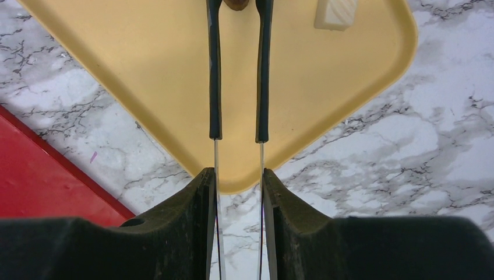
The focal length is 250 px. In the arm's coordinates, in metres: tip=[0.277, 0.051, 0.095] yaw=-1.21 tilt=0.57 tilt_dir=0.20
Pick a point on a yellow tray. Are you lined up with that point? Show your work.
Yellow tray: pixel (136, 41)
Where the gripper would land: (233, 135)
Gap right in the picture ≈ -0.072 m
Gap up in the picture ≈ 0.079 m
Picture right, in the arm's axes = (cos(yaw), sin(yaw)) = (cos(-1.21), sin(-1.21)) = (0.353, -0.936)
Picture up, in the arm's axes = (-sin(yaw), cos(yaw)) = (0.936, 0.353)
Move = gap right · picture right + gap up · picture up = -0.072 · (0.353, -0.936) + 0.079 · (0.936, 0.353) = (0.049, 0.095) m
Goal = tip + move = (0.277, 0.051) + (0.049, 0.095) = (0.326, 0.146) m
Distance to move = √(0.049² + 0.095²) = 0.107 m
Lined up (within 0.02 m)? 0.107 ≥ 0.02, so no
